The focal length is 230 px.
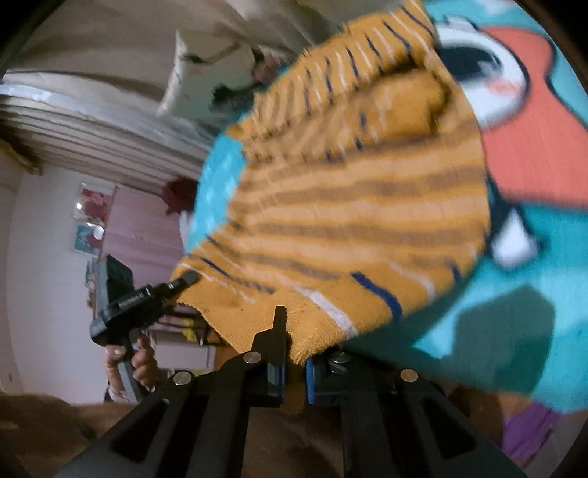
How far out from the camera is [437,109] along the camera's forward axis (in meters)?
0.125

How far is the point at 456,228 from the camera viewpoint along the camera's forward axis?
0.122 m

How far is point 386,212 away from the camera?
0.560ft

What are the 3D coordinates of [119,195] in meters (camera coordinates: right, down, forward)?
(-1.459, -0.495, 1.480)

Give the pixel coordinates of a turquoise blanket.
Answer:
[533, 294]

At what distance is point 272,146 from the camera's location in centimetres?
32.7

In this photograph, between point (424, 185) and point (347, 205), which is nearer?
point (424, 185)

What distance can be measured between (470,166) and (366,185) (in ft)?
0.315

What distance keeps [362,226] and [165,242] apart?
1.990 meters

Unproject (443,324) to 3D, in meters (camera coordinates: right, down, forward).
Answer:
(0.102, 0.048, 0.122)

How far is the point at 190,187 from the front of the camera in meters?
1.301

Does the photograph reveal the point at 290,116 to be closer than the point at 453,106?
No

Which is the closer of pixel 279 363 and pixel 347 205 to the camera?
pixel 279 363

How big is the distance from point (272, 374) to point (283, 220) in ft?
0.731

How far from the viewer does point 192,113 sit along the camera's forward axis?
21.24 inches

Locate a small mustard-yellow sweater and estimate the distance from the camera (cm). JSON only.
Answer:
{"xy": [366, 205], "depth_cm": 18.7}

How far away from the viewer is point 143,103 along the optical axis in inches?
20.21

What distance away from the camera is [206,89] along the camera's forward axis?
0.423 m

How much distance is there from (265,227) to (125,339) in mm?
259
